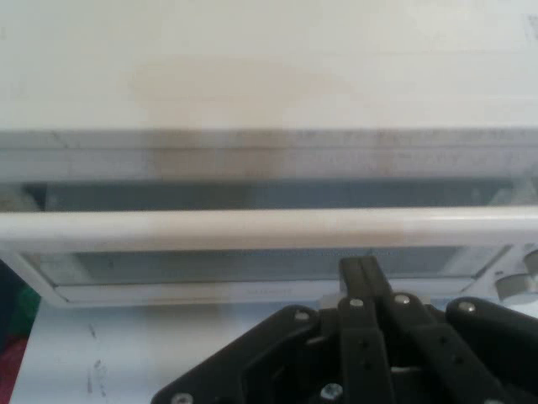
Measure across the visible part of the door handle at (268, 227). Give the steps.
Physical span ≈ 2.1 cm
Edges: (268, 210), (269, 248)
Span in the image = √((269 − 268)² + (248 − 210)²) = 38 px
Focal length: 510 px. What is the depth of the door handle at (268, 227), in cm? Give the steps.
Depth = focal length × physical span ÷ span in the image = 510 × 2.1 ÷ 38 = 28.2 cm
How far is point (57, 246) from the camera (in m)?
0.26
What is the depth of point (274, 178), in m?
0.31
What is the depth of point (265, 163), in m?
0.30
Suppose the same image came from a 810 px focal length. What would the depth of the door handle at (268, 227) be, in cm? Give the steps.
Depth = focal length × physical span ÷ span in the image = 810 × 2.1 ÷ 38 = 44.8 cm
